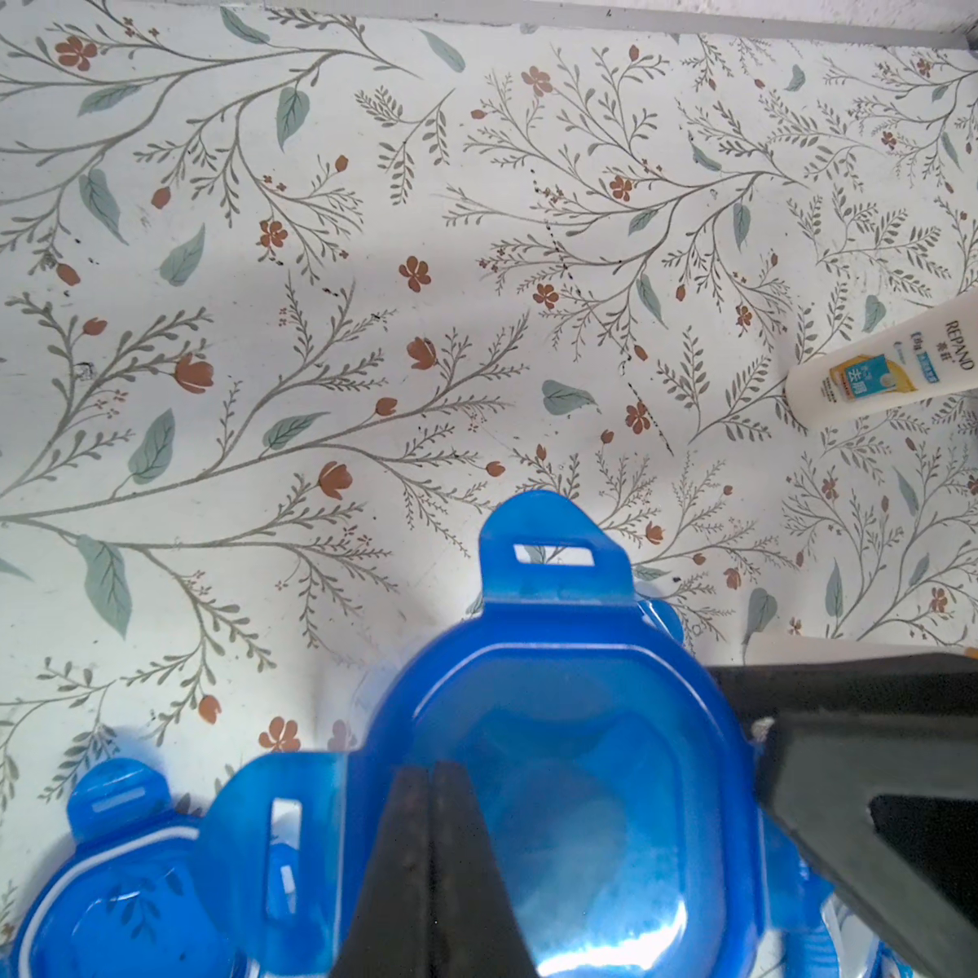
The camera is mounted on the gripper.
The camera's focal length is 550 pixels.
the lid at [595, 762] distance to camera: 4.1 in
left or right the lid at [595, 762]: right
